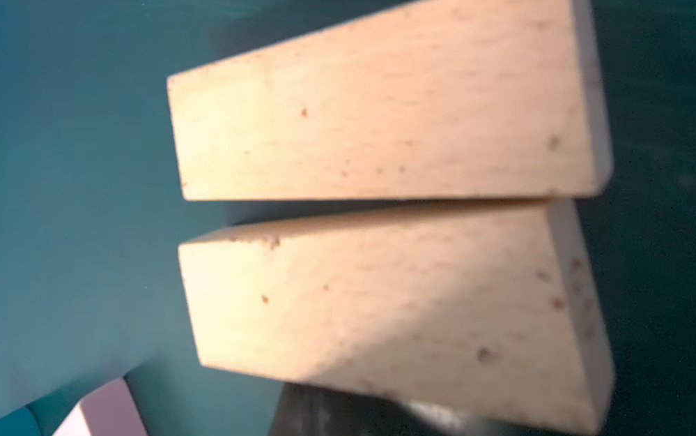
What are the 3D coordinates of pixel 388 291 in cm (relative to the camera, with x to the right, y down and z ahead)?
(0.5, 0.9, 7.0)

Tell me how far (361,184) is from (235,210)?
4.7cm

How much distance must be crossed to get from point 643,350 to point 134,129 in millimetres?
120

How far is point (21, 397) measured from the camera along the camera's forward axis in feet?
0.722

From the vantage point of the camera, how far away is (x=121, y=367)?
15.7cm

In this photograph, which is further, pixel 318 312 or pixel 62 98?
pixel 62 98

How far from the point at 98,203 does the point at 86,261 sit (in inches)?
0.96

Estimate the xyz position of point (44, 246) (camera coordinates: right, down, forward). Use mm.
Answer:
(-117, 10, 176)

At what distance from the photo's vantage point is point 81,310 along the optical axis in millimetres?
167

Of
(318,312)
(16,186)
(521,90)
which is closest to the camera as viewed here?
(521,90)

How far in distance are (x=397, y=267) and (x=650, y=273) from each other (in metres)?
0.032

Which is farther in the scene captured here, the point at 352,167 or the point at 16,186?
the point at 16,186

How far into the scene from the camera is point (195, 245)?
0.092 meters

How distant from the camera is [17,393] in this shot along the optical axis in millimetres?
223

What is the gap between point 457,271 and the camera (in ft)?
0.208

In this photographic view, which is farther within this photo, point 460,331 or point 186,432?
point 186,432

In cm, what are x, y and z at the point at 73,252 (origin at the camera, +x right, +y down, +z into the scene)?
(-9.7, 1.1, 16.2)

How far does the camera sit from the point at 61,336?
7.14 inches

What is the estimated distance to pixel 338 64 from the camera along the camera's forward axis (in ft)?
0.219

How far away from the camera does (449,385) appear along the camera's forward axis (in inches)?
2.70

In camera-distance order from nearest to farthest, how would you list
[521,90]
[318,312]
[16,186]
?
[521,90]
[318,312]
[16,186]

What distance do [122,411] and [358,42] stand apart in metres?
0.136
